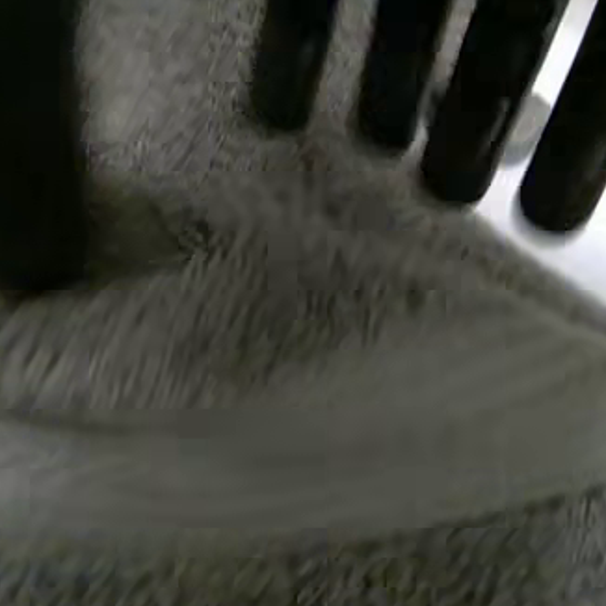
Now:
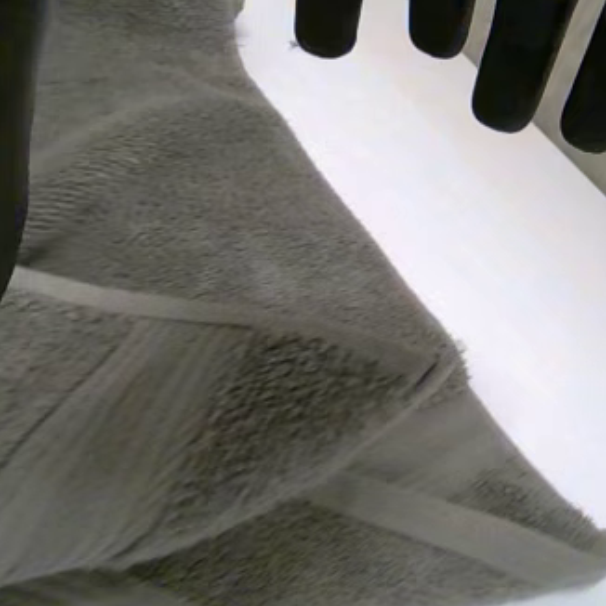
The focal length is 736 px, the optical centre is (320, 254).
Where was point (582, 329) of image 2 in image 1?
out of view
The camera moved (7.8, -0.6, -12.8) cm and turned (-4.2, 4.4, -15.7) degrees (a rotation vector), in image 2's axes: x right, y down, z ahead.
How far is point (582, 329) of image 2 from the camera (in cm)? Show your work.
Same point in image 1: out of view, so can't triangulate
Depth ~ 48.9 cm
